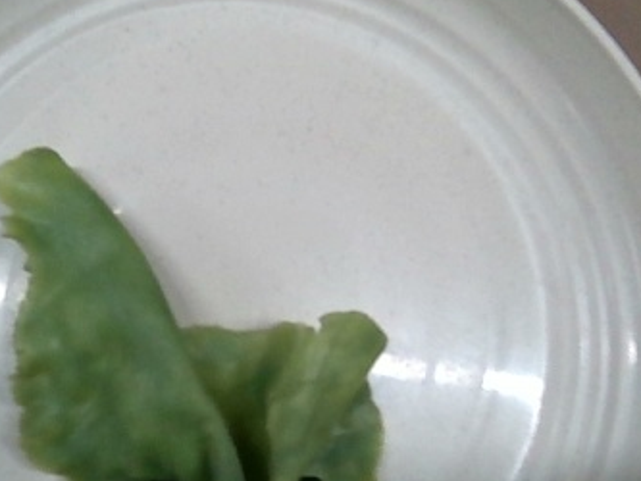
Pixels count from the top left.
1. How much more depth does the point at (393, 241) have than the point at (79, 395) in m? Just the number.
0.03
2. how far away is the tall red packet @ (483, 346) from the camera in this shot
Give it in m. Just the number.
No tall red packet in this image
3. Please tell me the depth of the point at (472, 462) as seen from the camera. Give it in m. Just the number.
0.17
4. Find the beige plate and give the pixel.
(576, 137)
